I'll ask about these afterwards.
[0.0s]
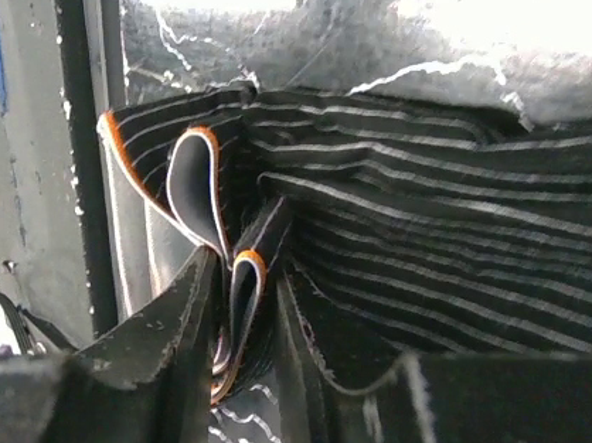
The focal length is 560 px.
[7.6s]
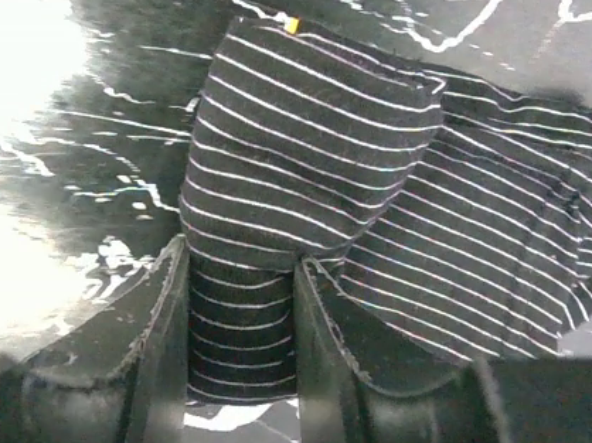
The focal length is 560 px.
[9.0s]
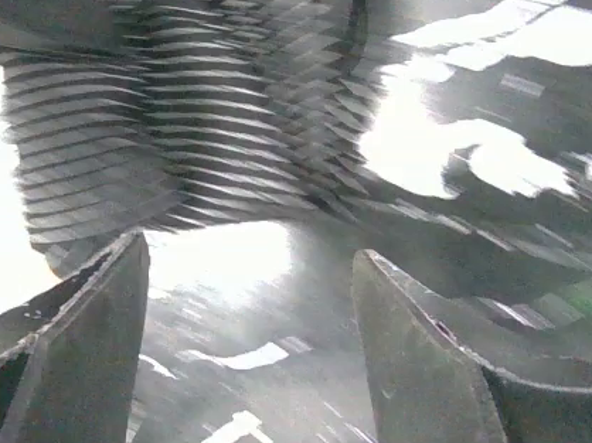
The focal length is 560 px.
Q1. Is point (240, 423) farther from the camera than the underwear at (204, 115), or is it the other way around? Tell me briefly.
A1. Point (240, 423) is the more distant one.

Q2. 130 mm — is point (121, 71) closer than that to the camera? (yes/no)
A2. no

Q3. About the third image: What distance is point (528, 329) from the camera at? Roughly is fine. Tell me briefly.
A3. Close to 190 mm.

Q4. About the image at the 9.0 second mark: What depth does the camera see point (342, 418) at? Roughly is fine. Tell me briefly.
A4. Looks like 212 mm.

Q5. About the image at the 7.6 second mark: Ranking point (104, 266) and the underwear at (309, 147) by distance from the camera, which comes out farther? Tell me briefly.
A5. The farther one is point (104, 266).

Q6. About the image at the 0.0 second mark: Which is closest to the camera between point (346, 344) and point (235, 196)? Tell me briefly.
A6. Point (346, 344) sits closer.

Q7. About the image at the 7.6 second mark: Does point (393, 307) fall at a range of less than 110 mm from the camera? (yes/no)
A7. no

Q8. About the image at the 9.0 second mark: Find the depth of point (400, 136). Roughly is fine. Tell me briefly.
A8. It's 191 mm away.

